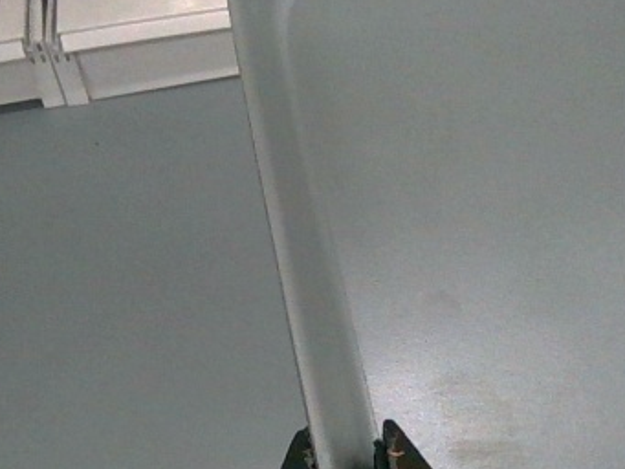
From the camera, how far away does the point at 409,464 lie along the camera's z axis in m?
0.083

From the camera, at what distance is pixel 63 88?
1359 mm

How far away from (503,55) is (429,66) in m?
0.014

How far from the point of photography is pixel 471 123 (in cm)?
13.3

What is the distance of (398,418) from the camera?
0.105m

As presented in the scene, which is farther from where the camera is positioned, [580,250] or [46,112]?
[46,112]

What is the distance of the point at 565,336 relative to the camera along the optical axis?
0.111m

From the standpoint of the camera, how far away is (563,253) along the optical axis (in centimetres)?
11.9

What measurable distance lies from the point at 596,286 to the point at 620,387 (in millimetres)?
16

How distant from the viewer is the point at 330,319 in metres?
0.108

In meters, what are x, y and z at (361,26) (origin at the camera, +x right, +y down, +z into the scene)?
(0.009, -0.040, 0.146)

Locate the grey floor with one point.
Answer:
[44,308]

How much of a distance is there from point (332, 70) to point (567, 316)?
0.062 meters

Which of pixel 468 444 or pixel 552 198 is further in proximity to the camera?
pixel 552 198

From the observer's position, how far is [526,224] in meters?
0.122

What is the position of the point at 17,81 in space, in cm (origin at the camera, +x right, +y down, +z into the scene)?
(-53.1, -27.4, 132.1)

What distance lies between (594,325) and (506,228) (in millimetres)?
21
